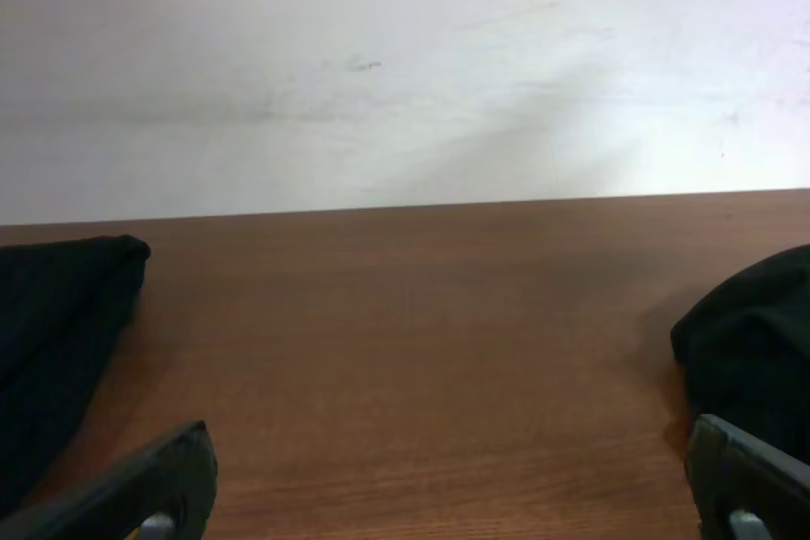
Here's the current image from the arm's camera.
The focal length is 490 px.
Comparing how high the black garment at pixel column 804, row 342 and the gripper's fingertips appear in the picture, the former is higher.
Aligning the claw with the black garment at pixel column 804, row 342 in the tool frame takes 19.3 cm to the right and 8.0 cm down.
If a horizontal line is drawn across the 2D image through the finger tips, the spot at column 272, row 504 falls below it.
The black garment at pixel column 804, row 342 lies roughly 25.7 cm from the fingertips.
